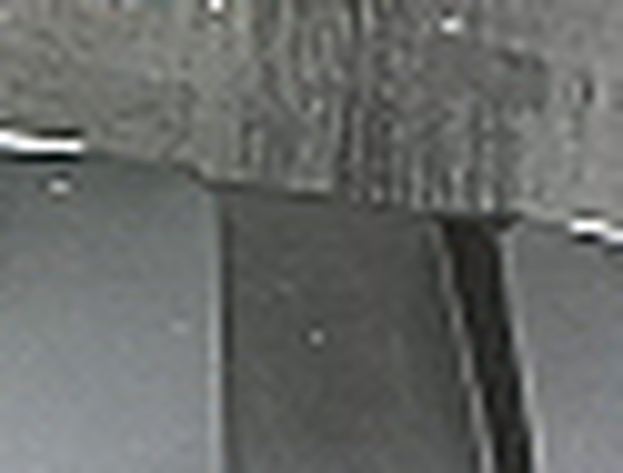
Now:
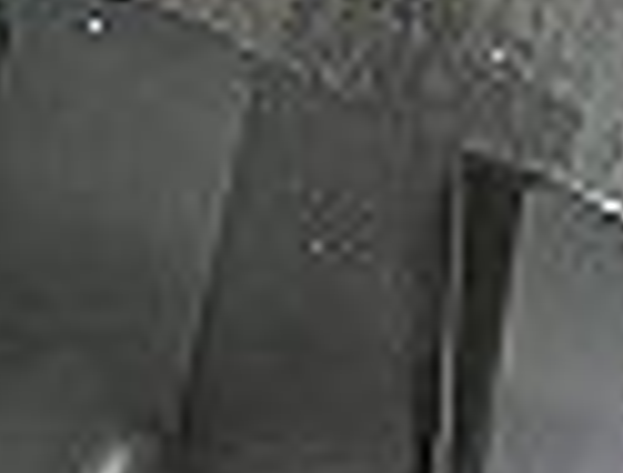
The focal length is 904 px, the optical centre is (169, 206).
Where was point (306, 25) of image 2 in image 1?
[269, 36]
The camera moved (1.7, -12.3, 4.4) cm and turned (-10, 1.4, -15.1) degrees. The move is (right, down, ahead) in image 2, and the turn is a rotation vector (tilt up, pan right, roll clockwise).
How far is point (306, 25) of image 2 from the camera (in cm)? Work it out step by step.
Same point in image 1: (269, 36)
Lens distortion: small
With the camera's turn undone = (269, 36) rotated by (10, -1.4, 15.1) degrees = (315, -101)
Disparity in y = -101 - 25 = -126 px
Pixels from centre = -101 - 206 = -307 px
Depth = (focal length × move down - pixels from centre × move ahead) / disparity = (904 × (-12.3) - (-307) × 4.4) / (-126) = (-11119.2 - (-1350.8)) / (-126) = -9768.4 / (-126) = 77.5 cm
